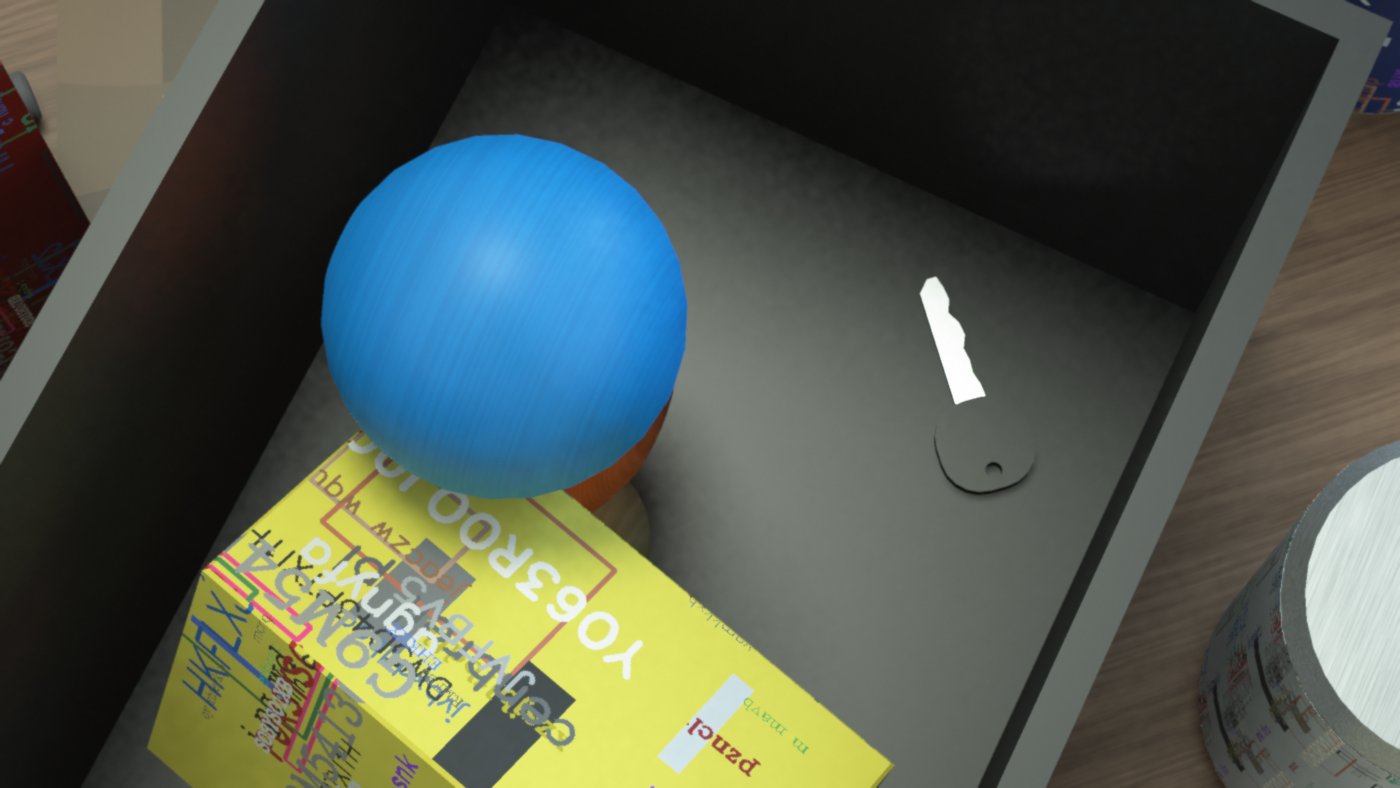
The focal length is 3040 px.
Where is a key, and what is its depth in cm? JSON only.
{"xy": [973, 414], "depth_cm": 71.9}
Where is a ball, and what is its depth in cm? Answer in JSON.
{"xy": [504, 316], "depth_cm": 53.7}
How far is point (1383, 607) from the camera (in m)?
0.601
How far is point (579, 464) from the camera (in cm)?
55.7
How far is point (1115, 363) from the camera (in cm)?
72.6
